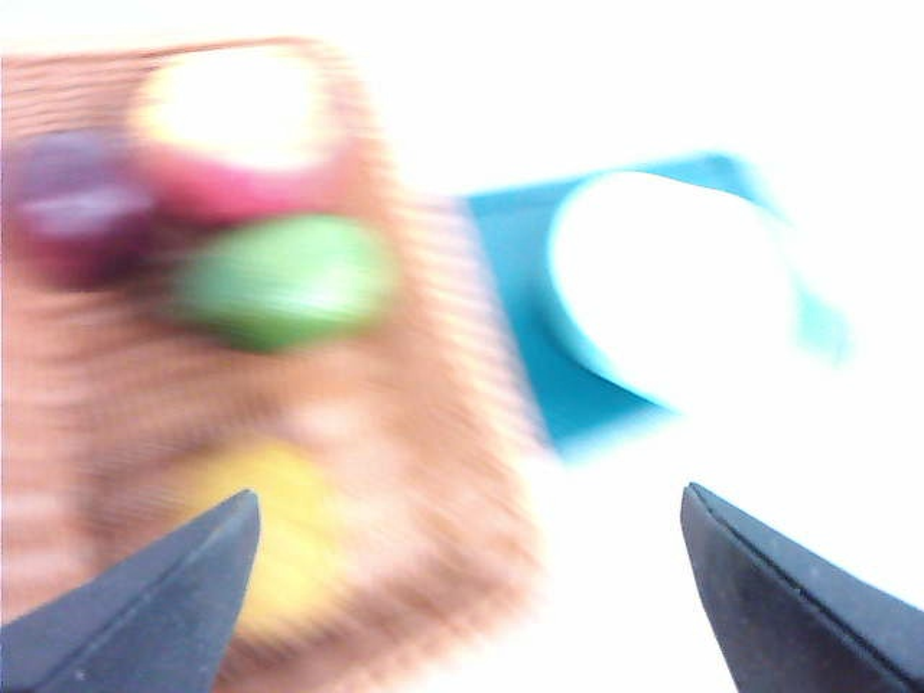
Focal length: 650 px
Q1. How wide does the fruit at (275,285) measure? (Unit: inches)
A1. Around 2.1 inches

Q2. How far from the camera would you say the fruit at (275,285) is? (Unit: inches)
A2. Around 10.5 inches

